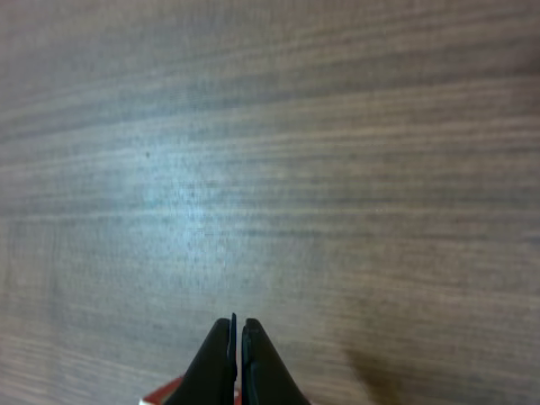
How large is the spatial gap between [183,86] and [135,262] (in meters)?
0.08

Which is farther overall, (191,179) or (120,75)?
(120,75)

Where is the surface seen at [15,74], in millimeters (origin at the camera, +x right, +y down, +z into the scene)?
(-156, -78, 208)

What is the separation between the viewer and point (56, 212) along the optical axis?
183 millimetres

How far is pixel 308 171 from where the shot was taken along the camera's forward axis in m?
0.14

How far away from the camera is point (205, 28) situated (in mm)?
165

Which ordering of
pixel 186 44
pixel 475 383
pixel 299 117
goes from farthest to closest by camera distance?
1. pixel 186 44
2. pixel 299 117
3. pixel 475 383

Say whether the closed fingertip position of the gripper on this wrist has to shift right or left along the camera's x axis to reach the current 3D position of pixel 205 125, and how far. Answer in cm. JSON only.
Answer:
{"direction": "left", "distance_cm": 2.0}

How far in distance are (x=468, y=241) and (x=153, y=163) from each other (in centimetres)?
12.8

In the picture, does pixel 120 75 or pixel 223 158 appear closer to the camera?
pixel 223 158

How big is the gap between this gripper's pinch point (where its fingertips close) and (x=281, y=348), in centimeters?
4.8

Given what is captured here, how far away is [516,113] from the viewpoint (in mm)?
121

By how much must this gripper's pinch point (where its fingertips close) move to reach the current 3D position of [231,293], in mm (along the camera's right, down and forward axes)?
(-7, 1, 50)

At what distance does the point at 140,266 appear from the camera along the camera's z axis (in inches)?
6.33

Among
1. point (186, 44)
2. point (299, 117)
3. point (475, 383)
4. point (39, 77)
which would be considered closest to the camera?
point (475, 383)

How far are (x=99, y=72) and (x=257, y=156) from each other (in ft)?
0.34

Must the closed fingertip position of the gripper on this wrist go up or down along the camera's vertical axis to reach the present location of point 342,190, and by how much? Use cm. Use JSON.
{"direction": "up", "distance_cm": 3.9}

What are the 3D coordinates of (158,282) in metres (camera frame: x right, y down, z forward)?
(-0.049, 0.035, 0.157)

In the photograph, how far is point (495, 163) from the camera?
0.398 feet

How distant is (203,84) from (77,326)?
5.13 inches

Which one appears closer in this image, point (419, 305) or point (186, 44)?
point (419, 305)

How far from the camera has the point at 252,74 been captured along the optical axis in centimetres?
15.4

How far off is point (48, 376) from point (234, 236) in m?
0.12

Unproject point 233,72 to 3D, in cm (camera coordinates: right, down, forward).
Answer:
(-1.6, -5.6, 15.7)

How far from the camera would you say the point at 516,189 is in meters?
0.12

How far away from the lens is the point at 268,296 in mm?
140

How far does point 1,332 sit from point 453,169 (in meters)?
0.23
